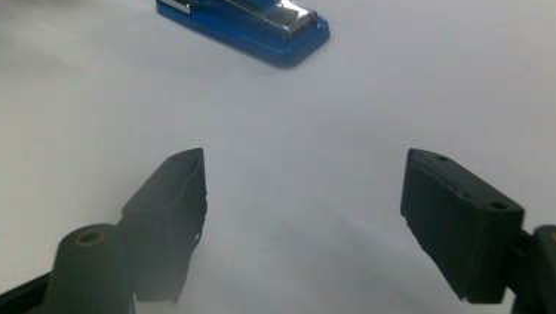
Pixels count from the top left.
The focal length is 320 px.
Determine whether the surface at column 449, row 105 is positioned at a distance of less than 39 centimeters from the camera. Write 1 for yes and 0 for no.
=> 1
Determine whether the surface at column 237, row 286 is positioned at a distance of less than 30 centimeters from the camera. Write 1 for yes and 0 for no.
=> 1
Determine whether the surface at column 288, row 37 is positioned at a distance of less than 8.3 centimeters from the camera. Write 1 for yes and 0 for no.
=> 0
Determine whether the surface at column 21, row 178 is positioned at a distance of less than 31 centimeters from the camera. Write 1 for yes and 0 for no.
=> 1
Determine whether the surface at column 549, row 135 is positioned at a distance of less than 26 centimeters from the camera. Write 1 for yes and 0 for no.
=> 1
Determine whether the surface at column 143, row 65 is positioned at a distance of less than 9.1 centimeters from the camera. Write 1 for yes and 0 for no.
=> 0
